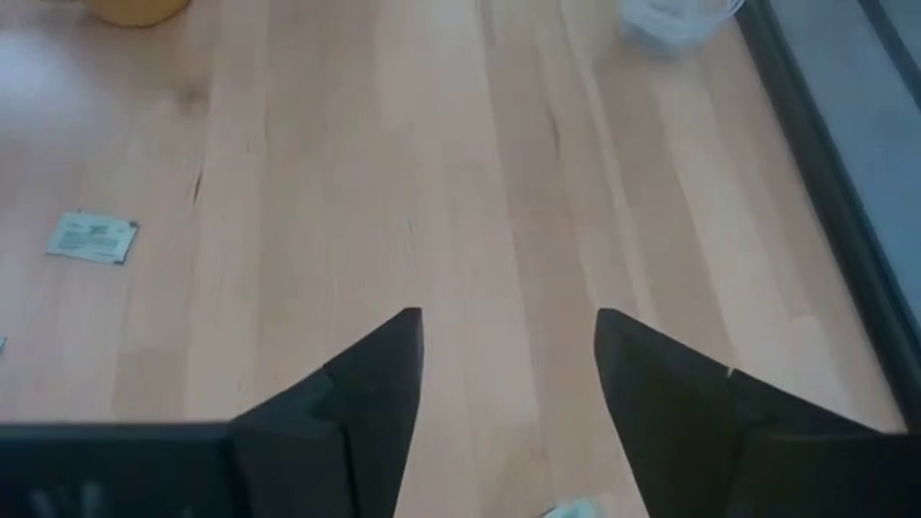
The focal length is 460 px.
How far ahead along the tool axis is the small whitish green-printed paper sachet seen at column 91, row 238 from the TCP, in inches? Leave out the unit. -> 9.0
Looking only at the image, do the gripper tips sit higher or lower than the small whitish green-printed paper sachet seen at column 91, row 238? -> lower
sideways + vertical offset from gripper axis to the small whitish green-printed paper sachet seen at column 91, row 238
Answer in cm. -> left: 28.8 and down: 5.2
